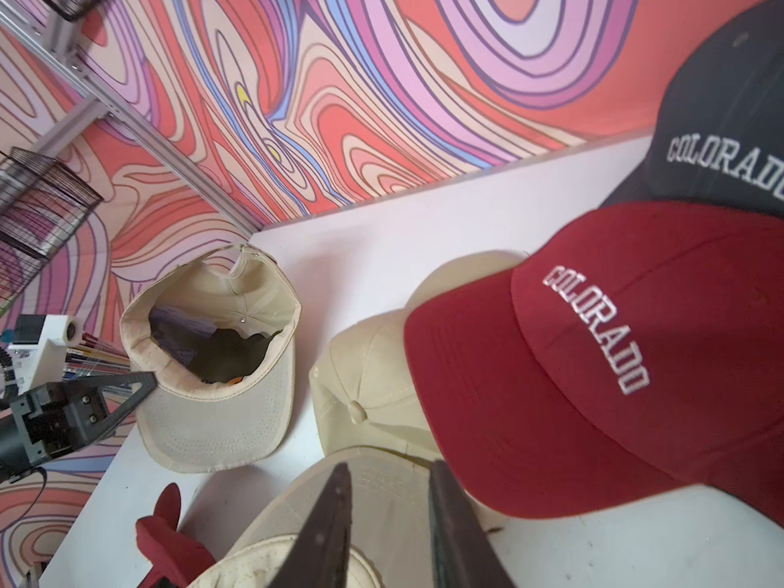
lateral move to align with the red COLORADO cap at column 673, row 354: right by 6 inches
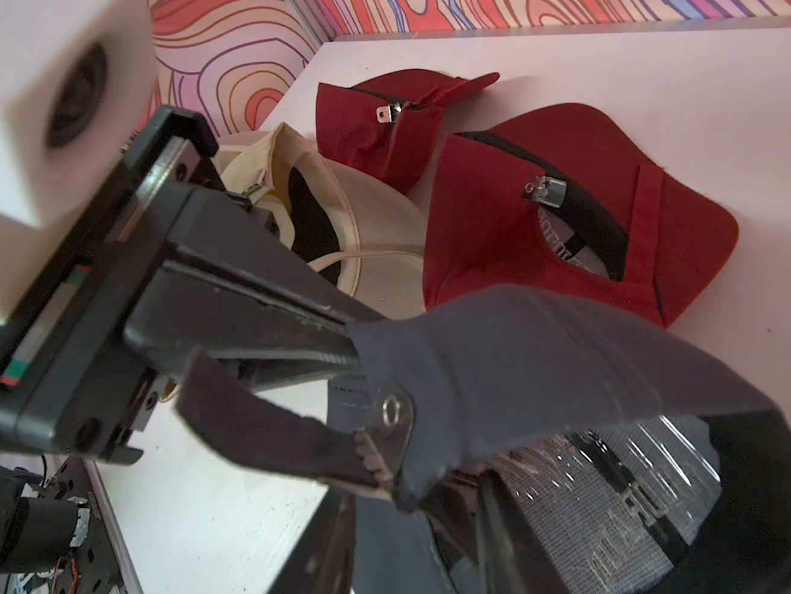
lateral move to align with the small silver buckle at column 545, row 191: right by 4 inches
